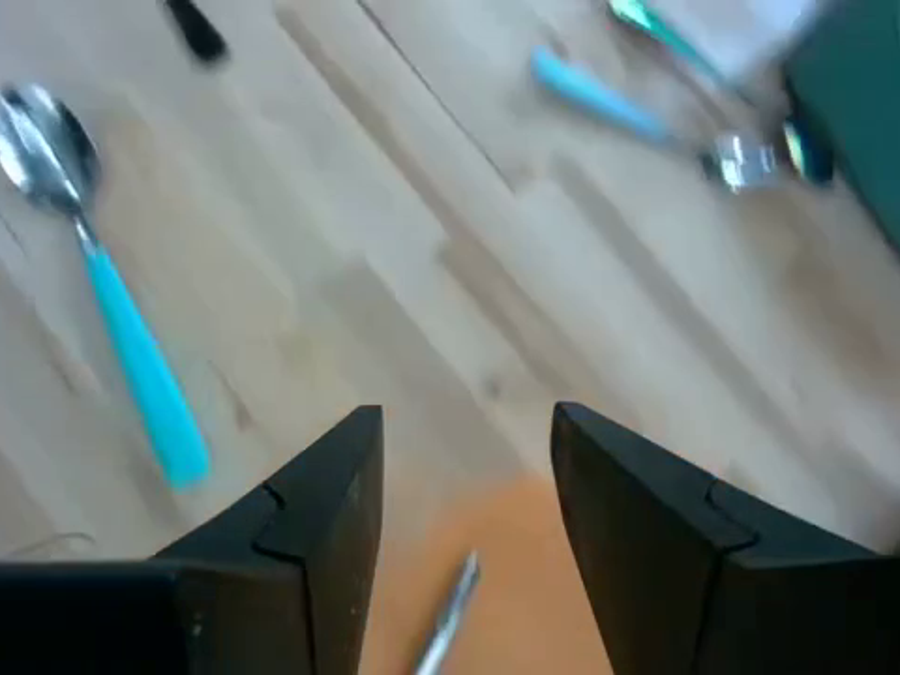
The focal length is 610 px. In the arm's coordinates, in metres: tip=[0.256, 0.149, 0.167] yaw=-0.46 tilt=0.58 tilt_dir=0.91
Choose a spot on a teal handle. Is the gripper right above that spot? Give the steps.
Teal handle: at (169, 420)
Spot straight below the gripper: (394, 452)
Gap right in the image: about -0.099 m
Gap up in the image: about 0.012 m
Image right, in the arm's axes = (cos(yaw), sin(yaw)) = (cos(-0.46), sin(-0.46)) = (0.896, -0.444)
Image up, in the arm's axes = (-sin(yaw), cos(yaw)) = (0.444, 0.896)
Move = gap right * image right + gap up * image up = -0.099 * (0.896, -0.444) + 0.012 * (0.444, 0.896) = (-0.083, 0.055) m
New position = tip + move = (0.256, 0.149) + (-0.083, 0.055) = (0.173, 0.204) m
Distance to move = sqrt((-0.083)^2 + 0.055^2) = 0.100 m
Lined up (within 0.02 m)? 0.100 >= 0.02, so no
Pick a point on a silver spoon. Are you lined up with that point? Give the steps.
Silver spoon: at (47, 158)
Spot straight below the gripper: (394, 452)
Gap right in the image: about -0.160 m
Gap up in the image: about 0.127 m
Image right, in the arm's axes = (cos(yaw), sin(yaw)) = (cos(-0.46), sin(-0.46)) = (0.896, -0.444)
Image up, in the arm's axes = (-sin(yaw), cos(yaw)) = (0.444, 0.896)
Move = gap right * image right + gap up * image up = -0.160 * (0.896, -0.444) + 0.127 * (0.444, 0.896) = (-0.087, 0.185) m
New position = tip + move = (0.256, 0.149) + (-0.087, 0.185) = (0.169, 0.334) m
Distance to move = sqrt((-0.087)^2 + 0.185^2) = 0.204 m
Lined up (within 0.02 m)? 0.204 >= 0.02, so no
